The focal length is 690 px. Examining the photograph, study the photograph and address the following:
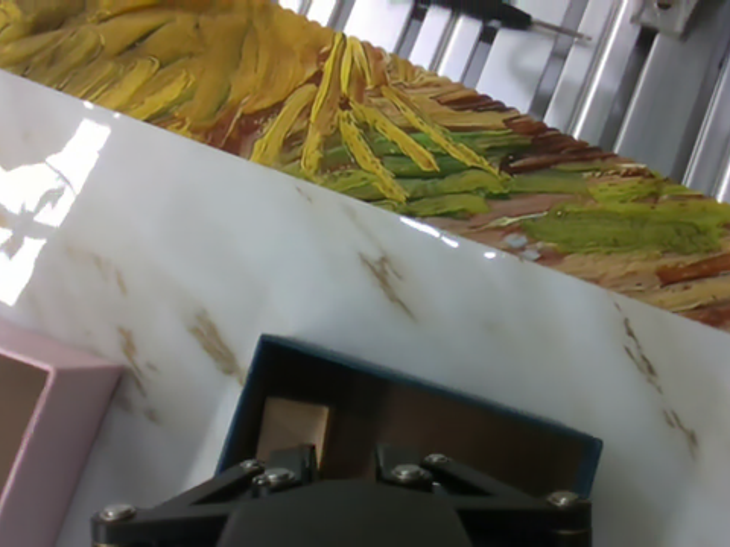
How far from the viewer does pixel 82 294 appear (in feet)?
1.207

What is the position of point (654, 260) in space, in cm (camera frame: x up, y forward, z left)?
(0.7, 35.7, -14.9)

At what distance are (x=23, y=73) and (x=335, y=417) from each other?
0.255 metres

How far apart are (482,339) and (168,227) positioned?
17.8cm

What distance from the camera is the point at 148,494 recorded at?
0.354 meters

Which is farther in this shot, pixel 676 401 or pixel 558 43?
pixel 558 43

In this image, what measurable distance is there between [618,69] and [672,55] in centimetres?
3.0

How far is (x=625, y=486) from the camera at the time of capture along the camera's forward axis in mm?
345

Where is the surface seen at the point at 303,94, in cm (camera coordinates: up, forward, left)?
(9.8, 37.5, 3.4)

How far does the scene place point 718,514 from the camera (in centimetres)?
34.2

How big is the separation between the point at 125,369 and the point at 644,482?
0.887ft

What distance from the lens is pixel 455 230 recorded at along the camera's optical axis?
1.192 ft

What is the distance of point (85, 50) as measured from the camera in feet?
1.233

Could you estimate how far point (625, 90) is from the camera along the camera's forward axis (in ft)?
1.213

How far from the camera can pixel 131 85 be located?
37.7cm

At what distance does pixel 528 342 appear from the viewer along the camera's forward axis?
13.98 inches

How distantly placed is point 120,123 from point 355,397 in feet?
0.646

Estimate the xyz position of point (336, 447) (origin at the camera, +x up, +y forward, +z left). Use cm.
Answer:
(-8.9, 35.1, 1.4)

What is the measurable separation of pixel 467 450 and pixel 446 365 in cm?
4.3
